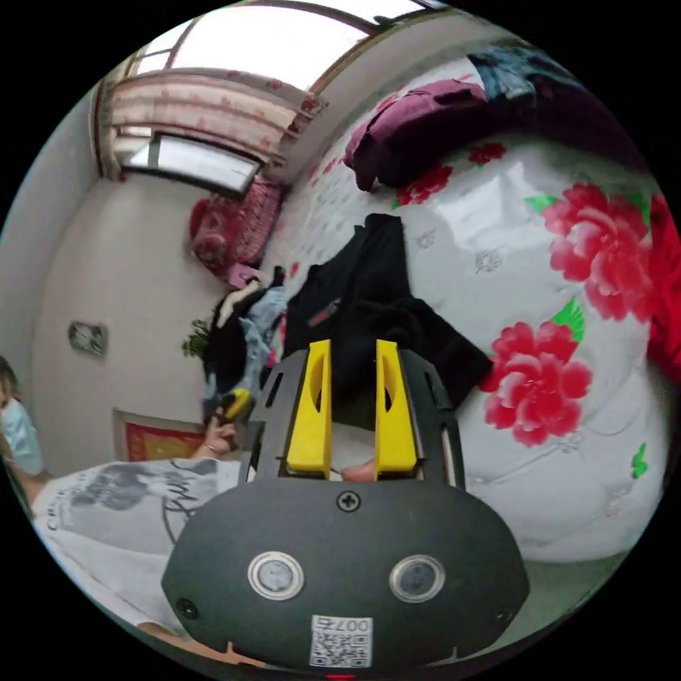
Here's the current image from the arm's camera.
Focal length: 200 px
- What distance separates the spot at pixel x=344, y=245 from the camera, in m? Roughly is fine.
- The camera is 0.60 m from the spot at pixel x=344, y=245.
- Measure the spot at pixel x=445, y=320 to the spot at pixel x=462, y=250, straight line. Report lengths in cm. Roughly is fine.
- ~14 cm
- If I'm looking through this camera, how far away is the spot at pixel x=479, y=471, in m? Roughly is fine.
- The spot at pixel x=479, y=471 sits about 0.20 m away.
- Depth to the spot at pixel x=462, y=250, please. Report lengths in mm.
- 286 mm from the camera.
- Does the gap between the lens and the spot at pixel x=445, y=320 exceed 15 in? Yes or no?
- no
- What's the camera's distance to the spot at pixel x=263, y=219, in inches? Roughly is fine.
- Around 72 in.
